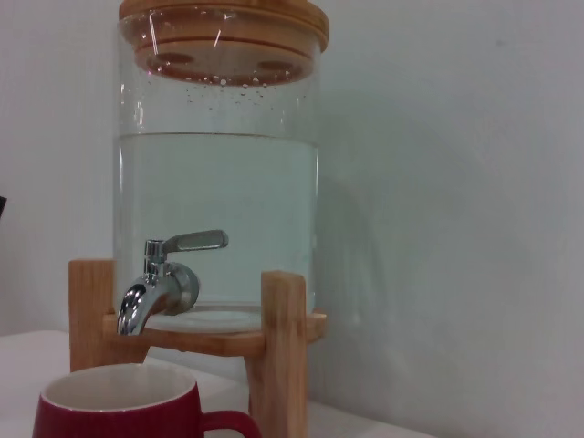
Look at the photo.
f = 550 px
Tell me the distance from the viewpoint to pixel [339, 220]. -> Close to 511 millimetres.
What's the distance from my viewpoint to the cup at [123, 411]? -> The camera is 266 millimetres from the cup at [123, 411].
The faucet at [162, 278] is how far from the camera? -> Approximately 335 millimetres.
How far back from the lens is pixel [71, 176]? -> Roughly 766 millimetres from the viewpoint.
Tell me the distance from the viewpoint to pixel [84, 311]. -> I'd estimate 418 millimetres.
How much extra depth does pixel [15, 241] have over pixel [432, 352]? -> The gap is 401 millimetres.
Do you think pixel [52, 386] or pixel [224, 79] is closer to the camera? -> pixel [52, 386]
